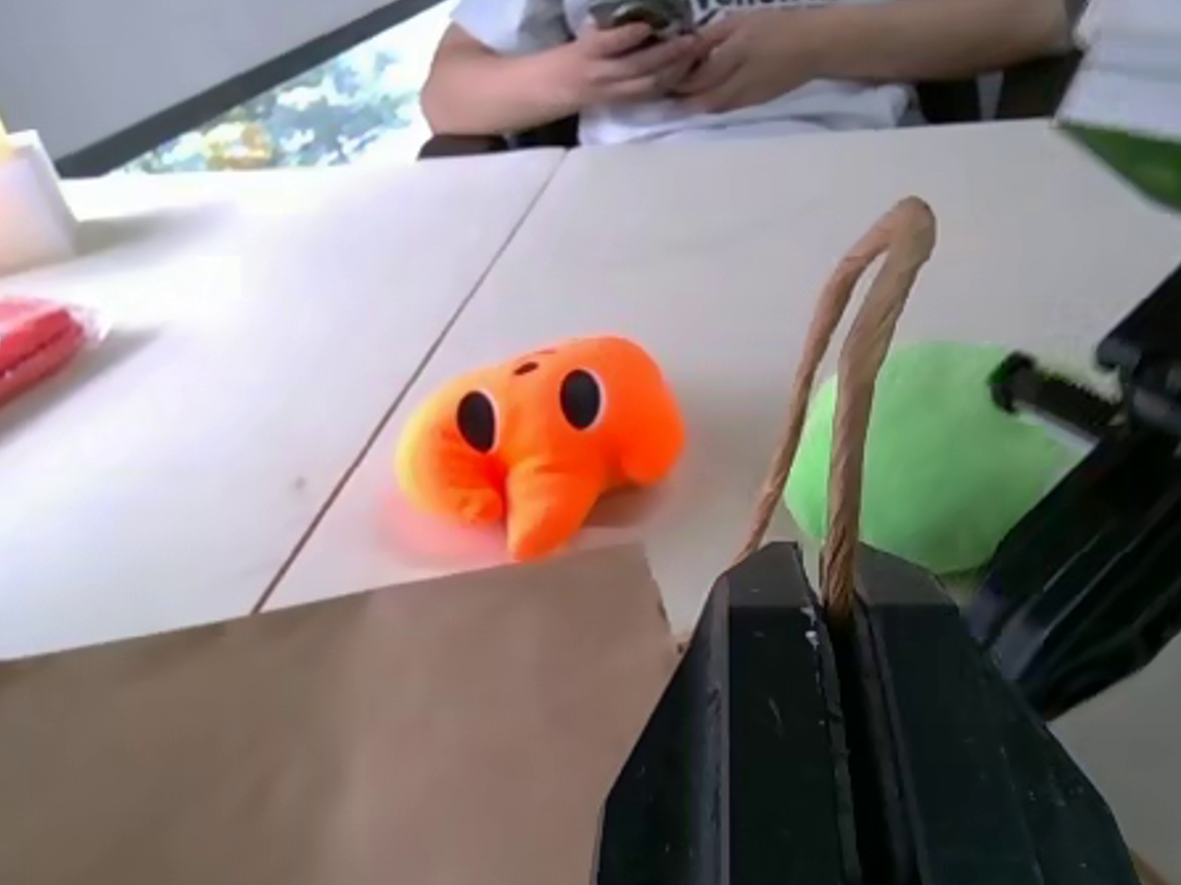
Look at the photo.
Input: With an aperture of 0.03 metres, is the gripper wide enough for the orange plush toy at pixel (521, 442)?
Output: no
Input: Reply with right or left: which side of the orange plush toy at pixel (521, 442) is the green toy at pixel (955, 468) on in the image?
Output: right
